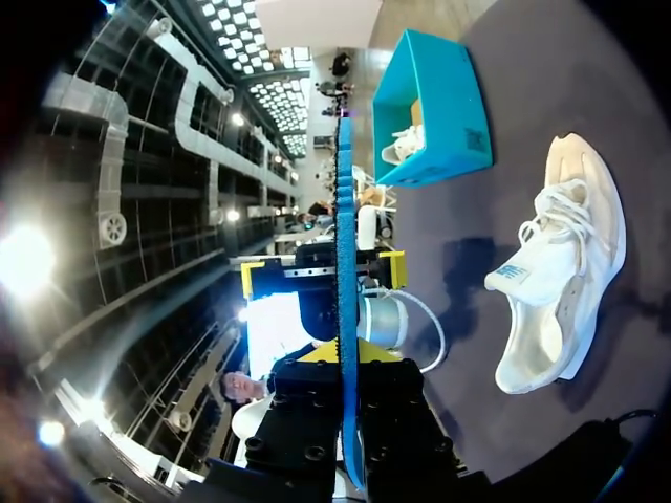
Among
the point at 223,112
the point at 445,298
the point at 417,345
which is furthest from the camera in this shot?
the point at 223,112

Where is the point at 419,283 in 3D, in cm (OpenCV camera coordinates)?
(22.3, 8.2, 68.0)

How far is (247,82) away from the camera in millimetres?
5096

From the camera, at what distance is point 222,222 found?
600.1cm

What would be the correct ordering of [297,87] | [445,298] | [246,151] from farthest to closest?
1. [246,151]
2. [297,87]
3. [445,298]

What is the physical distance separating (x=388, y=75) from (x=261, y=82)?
791.7 centimetres

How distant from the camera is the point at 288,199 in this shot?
7467mm

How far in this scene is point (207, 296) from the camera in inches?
204.30

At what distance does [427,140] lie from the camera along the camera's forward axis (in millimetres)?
284

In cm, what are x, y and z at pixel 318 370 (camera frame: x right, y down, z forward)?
(-1.2, 4.3, 7.7)

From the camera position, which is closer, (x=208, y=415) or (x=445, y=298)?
(x=445, y=298)

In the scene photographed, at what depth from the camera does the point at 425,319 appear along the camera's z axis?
638mm

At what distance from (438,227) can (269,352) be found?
184.7 centimetres

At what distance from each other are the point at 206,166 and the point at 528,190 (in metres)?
6.939

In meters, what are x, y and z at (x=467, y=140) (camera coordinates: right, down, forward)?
(0.193, -0.193, 0.291)

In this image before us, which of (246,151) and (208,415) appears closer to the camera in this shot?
(208,415)

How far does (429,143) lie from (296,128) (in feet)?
26.618

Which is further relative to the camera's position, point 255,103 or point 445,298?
point 255,103

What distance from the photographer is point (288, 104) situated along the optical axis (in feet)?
20.136

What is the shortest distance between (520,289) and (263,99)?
8.662 meters

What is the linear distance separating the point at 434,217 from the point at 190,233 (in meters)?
6.058

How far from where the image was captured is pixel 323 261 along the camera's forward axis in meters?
0.225

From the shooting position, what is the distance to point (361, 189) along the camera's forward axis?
2.728 metres
